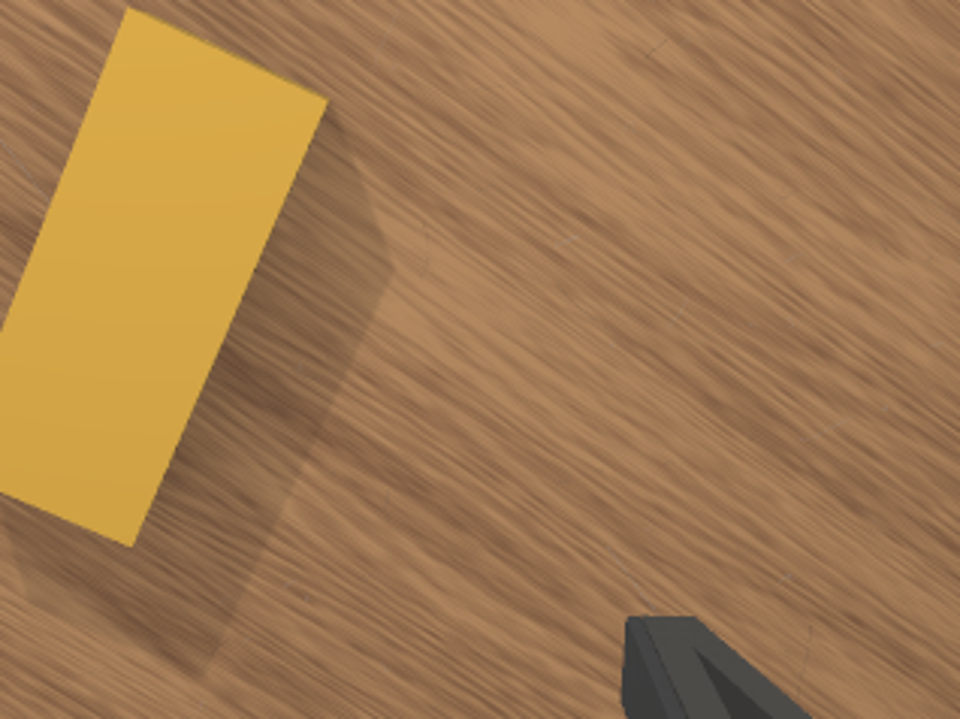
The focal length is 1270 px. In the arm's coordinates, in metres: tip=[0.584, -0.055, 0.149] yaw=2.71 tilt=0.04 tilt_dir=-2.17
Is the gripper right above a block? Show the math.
Block: at (137, 276)
Going straight down, the gripper lands at: (310, 251)
Error right in the picture ≈ -0.043 m
Error up in the picture ≈ -0.002 m
Picture right, in the arm's axes = (cos(yaw), sin(yaw)) = (cos(2.71), sin(2.71)) = (-0.908, 0.418)
Picture up, in the arm's axes = (-sin(yaw), cos(yaw)) = (-0.418, -0.908)
Move = error right × picture right + error up × picture up = -0.043 × (-0.908, 0.418) + (-0.002) × (-0.418, -0.908) = (0.040, -0.016) m
New position = tip + move = (0.584, -0.055) + (0.040, -0.016) = (0.624, -0.071) m
Length of the move = √(0.040² + (-0.016)²) = 0.043 m
Lined up (within 0.02 m)? 0.043 ≥ 0.02, so no
